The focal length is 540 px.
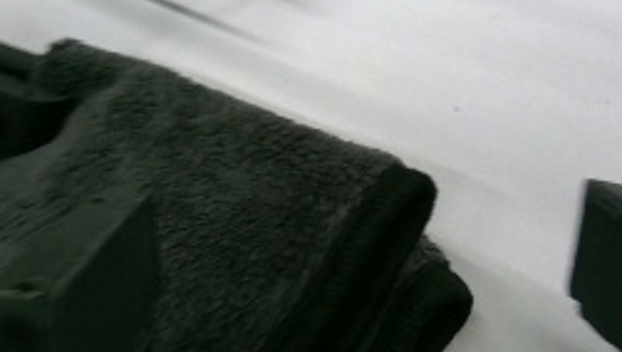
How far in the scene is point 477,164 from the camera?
0.480ft

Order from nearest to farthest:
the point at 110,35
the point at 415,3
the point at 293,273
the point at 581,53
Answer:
1. the point at 293,273
2. the point at 581,53
3. the point at 415,3
4. the point at 110,35

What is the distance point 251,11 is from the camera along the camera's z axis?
0.205 metres

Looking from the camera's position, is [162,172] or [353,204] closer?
[353,204]

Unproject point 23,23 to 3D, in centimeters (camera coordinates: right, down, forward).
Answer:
(-12.7, -6.7, 23.7)

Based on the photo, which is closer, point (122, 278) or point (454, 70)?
point (122, 278)

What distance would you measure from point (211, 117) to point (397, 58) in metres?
0.065

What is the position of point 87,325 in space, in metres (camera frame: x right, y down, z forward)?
(-0.028, 0.019, 0.068)

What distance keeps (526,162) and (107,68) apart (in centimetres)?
12.7

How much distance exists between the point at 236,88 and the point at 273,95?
0.015 metres

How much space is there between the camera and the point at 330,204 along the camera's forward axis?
0.120m

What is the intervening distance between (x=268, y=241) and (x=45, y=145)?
0.280ft

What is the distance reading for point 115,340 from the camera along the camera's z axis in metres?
0.075

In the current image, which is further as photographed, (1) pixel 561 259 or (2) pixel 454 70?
(2) pixel 454 70

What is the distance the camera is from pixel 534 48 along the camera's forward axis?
0.164 m

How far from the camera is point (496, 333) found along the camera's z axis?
0.398 ft

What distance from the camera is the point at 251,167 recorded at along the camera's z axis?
5.38 inches

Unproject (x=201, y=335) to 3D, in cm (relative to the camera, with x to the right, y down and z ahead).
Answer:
(-2.3, 3.4, 11.4)

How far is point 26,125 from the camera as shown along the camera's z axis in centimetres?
16.2

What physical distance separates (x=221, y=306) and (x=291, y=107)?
7.7 centimetres

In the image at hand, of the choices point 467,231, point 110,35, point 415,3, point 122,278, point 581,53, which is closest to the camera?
point 122,278

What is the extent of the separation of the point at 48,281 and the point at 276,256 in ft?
0.196

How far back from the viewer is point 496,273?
5.07 inches
